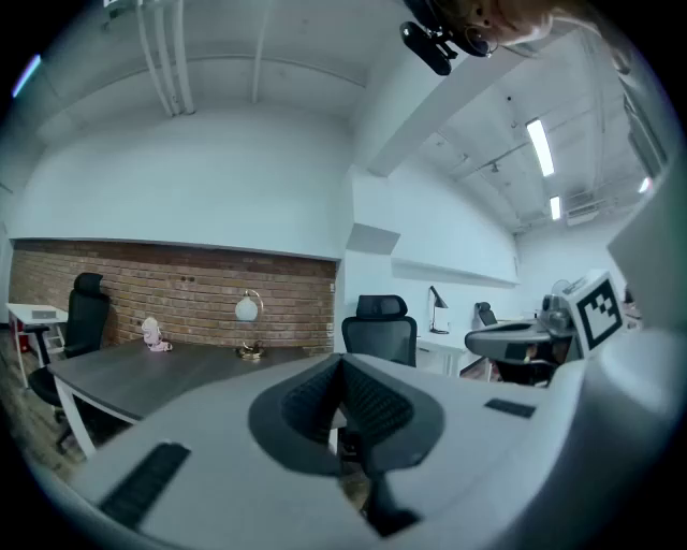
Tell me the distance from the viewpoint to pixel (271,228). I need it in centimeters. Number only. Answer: 102.5
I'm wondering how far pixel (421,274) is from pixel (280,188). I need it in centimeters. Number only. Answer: 160.6
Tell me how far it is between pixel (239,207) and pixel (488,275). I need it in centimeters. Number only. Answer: 341.3
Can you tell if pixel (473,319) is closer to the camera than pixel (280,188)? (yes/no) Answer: no
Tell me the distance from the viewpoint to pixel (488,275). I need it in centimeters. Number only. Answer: 218.5
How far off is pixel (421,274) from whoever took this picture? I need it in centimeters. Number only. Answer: 170.2
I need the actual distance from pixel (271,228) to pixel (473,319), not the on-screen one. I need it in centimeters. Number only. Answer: 290.6
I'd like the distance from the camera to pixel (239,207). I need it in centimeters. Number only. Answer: 95.6
